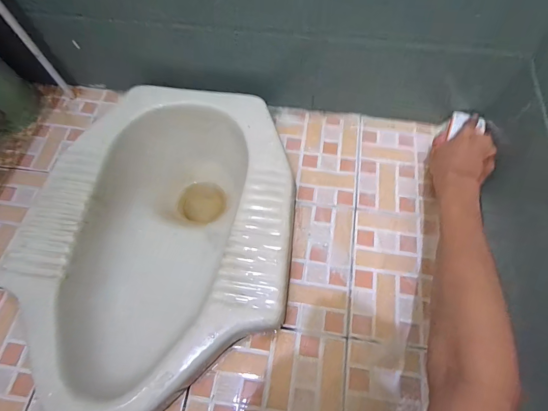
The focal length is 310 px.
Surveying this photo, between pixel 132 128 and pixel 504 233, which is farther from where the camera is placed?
pixel 132 128

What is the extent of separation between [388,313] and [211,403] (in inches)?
10.56

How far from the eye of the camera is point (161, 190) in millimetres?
596

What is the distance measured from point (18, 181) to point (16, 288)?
0.235 m

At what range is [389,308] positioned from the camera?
43.7 centimetres

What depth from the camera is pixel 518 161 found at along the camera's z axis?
452mm

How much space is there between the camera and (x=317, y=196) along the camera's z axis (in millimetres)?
524

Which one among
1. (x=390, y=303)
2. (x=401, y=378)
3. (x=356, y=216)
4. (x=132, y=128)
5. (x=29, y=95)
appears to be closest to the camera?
(x=401, y=378)

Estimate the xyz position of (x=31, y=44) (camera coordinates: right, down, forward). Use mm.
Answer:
(-401, -265, 544)

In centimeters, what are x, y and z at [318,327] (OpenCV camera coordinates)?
(6.2, 17.1, 42.4)

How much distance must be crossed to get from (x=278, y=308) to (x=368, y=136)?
355 mm

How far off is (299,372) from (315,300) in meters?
0.098

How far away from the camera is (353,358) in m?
0.409

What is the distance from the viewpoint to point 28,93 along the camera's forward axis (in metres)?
0.693

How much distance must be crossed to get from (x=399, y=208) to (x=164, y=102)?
0.454m

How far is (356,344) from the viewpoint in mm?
417

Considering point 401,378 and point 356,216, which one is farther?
point 356,216

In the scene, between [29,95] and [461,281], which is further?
[29,95]

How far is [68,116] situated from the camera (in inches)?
24.75

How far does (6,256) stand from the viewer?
0.445 m

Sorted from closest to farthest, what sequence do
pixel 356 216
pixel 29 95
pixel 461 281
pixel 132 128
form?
pixel 461 281
pixel 356 216
pixel 132 128
pixel 29 95

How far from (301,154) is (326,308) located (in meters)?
0.272

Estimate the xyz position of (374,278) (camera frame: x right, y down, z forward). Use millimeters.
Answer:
(151, 110, 457)
